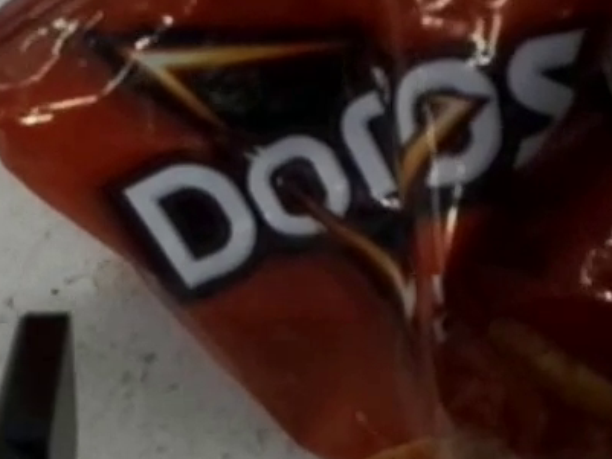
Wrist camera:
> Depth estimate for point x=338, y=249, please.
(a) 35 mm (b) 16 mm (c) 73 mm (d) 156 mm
d
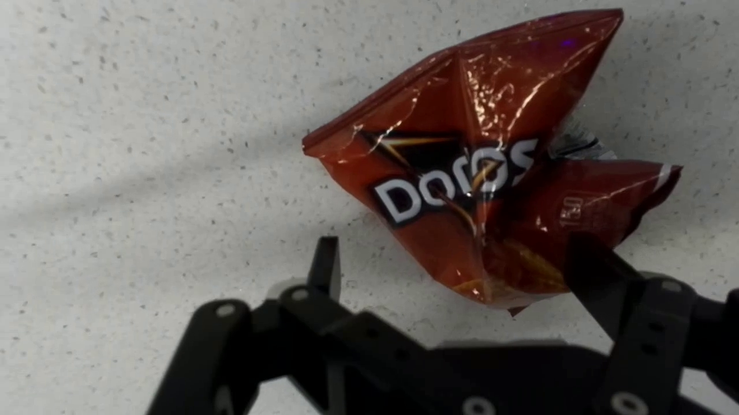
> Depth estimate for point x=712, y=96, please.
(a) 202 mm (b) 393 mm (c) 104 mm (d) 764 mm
a
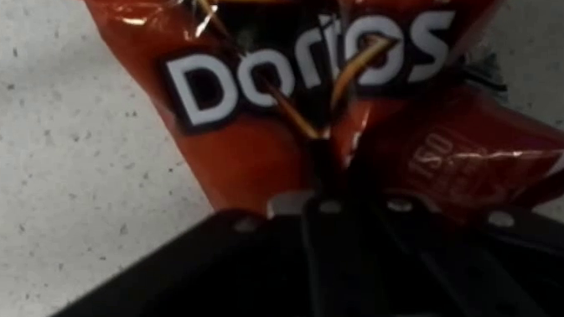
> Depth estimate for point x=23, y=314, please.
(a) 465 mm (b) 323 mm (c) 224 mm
c
